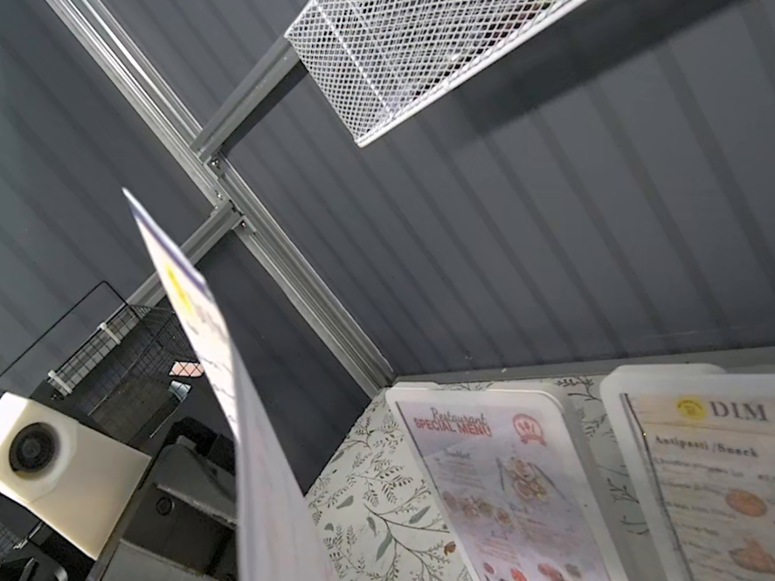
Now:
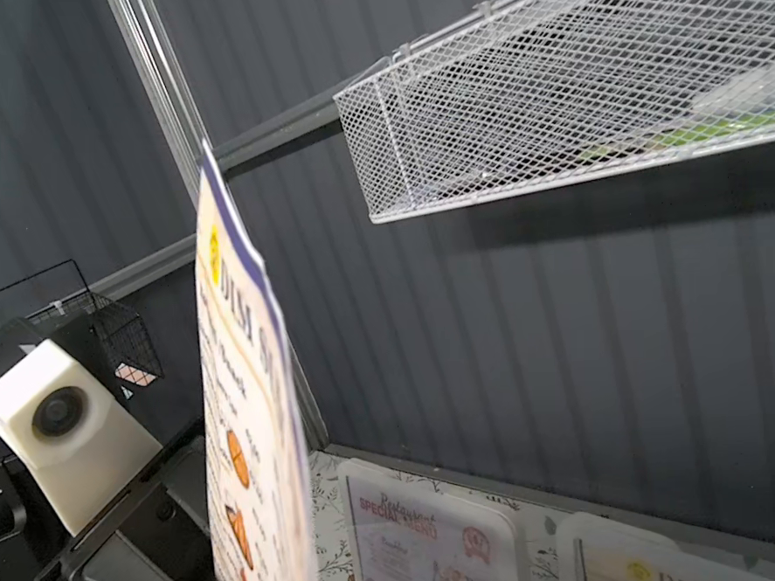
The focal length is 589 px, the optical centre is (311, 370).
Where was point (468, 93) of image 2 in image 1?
out of view
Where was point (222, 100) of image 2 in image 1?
[196, 79]
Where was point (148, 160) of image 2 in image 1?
[147, 163]
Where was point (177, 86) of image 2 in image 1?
[152, 81]
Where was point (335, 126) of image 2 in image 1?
[301, 64]
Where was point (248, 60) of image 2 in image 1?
[207, 30]
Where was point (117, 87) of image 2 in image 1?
[98, 104]
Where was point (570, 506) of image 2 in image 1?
[645, 365]
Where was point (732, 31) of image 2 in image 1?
out of view
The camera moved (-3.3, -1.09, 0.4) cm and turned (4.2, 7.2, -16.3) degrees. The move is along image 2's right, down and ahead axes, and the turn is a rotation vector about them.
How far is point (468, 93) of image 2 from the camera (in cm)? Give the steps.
In image 1: out of view, so can't triangulate
Depth ≈ 41.0 cm
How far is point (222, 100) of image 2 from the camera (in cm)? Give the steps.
In image 1: (196, 79)
Lens distortion: small, but non-square pixels can throw off triangulation
Depth ≈ 80.1 cm
